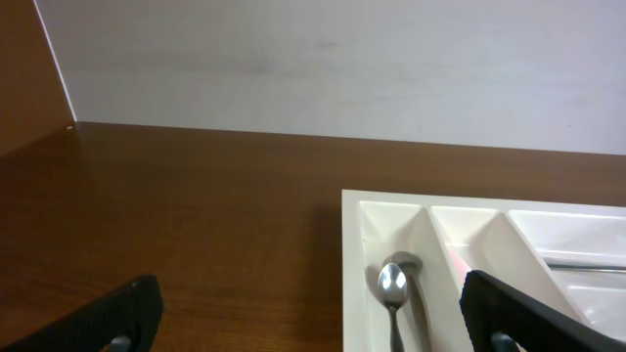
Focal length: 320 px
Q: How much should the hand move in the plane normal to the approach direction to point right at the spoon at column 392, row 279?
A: It's 0.072 m right and 0.140 m down in the gripper's frame.
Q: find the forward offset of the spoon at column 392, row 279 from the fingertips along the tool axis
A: Close to 0.150 m.
